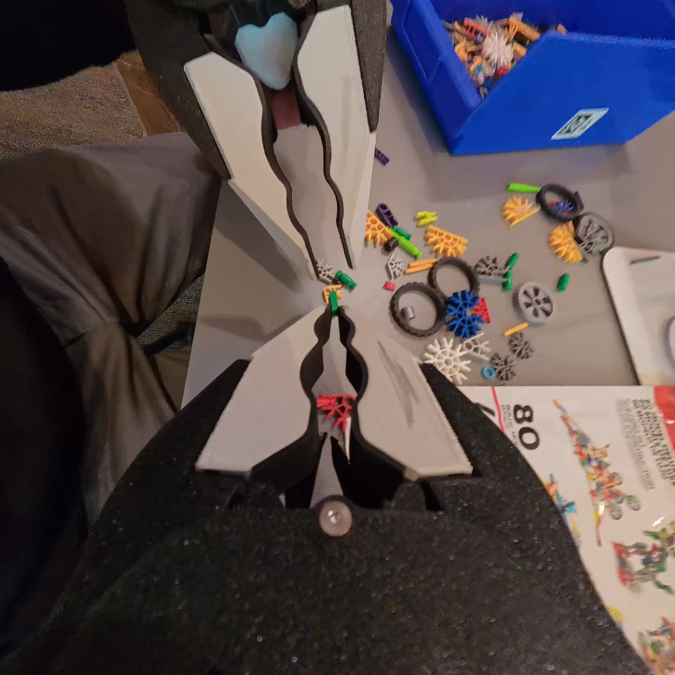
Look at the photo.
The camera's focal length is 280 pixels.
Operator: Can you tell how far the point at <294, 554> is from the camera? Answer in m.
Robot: 0.047 m
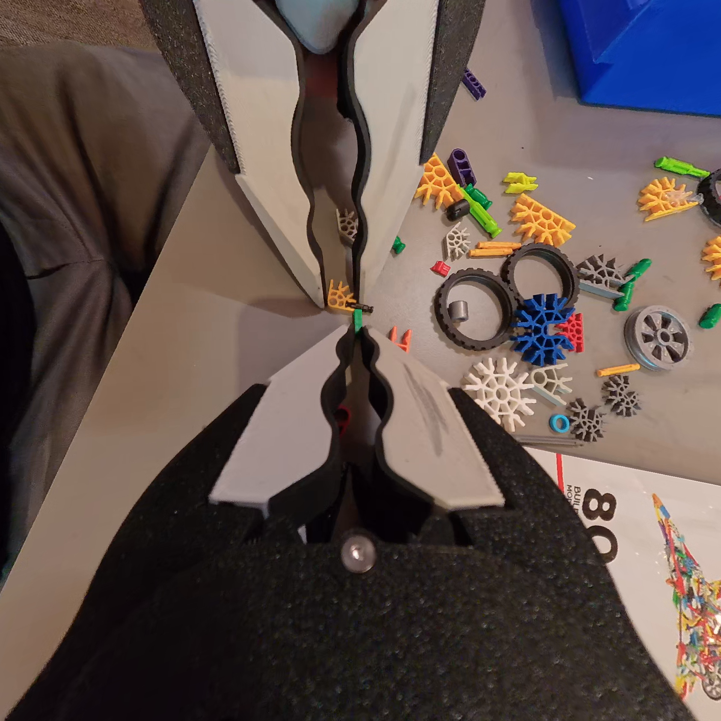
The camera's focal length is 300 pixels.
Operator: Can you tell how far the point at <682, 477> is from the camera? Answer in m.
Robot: 0.164 m
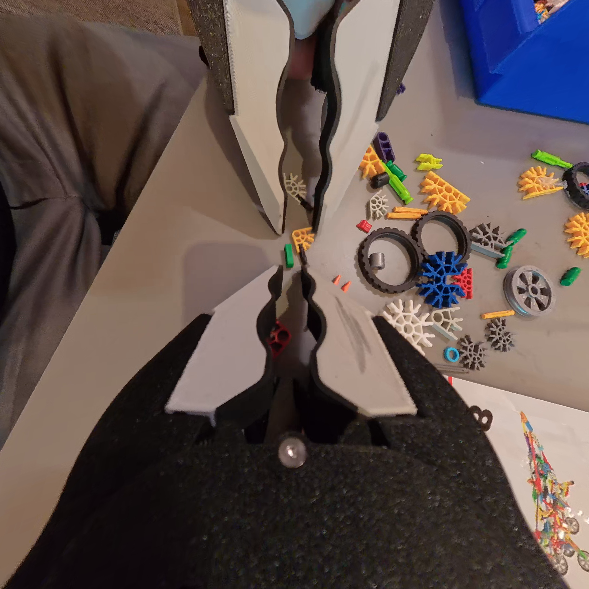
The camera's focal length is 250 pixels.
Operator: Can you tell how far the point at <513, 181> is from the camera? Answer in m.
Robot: 0.205 m
